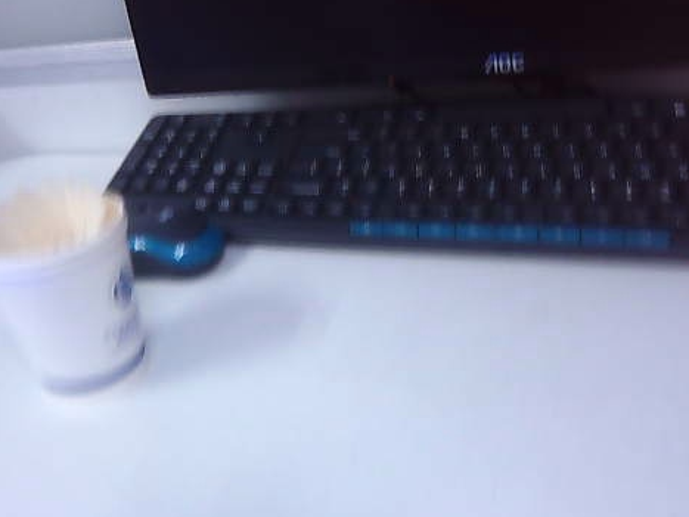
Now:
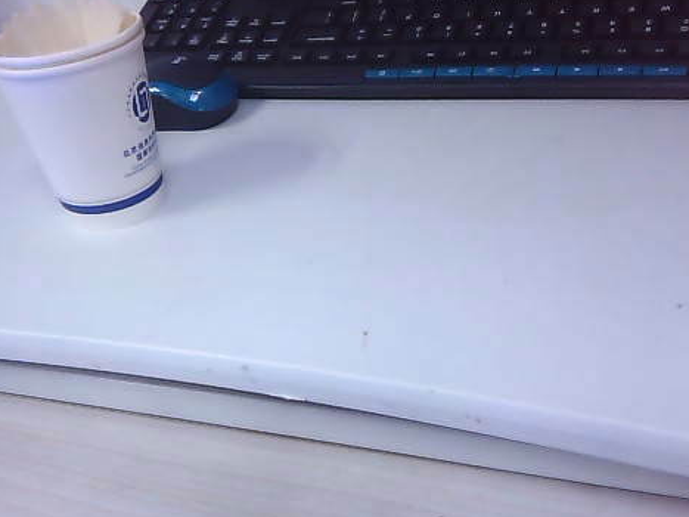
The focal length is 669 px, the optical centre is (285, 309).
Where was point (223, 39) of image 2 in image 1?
[210, 185]
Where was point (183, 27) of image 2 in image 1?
[172, 172]
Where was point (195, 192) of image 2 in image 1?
[178, 361]
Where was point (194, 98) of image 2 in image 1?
[179, 254]
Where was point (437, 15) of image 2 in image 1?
[419, 172]
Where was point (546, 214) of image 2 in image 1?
[534, 405]
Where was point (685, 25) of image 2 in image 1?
[665, 192]
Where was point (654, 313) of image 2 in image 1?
out of view
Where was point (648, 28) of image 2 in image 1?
[628, 194]
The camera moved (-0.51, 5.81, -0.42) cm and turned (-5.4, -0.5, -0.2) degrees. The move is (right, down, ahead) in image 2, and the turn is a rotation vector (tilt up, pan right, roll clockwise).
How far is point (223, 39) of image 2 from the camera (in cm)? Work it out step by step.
Match in image 1: (210, 185)
Lens distortion: small
With the camera's turn undone = (210, 185) rotated by (5.4, 0.5, 0.2) degrees = (215, 118)
Parallax in y = 118 - 39 = 79 px
Pixels from centre = 118 - 309 = -191 px
Depth = (focal length * move down - pixels from centre * move ahead) / parallax = (669 * 5.81 - (-191) * (-0.42)) / 79 = (3886.89 - 80.22) / 79 = 3806.67 / 79 = 48.2 cm
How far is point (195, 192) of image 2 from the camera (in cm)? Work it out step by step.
Match in image 1: (178, 361)
Lens distortion: small
With the camera's turn undone = (178, 361) rotated by (5.4, 0.5, 0.2) degrees = (184, 297)
Parallax in y = 297 - 192 = 105 px
Pixels from centre = 297 - 309 = -12 px
Depth = (focal length * move down - pixels from centre * move ahead) / parallax = (669 * 5.81 - (-12) * (-0.42)) / 105 = (3886.89 - 5.04) / 105 = 3881.85 / 105 = 37.0 cm
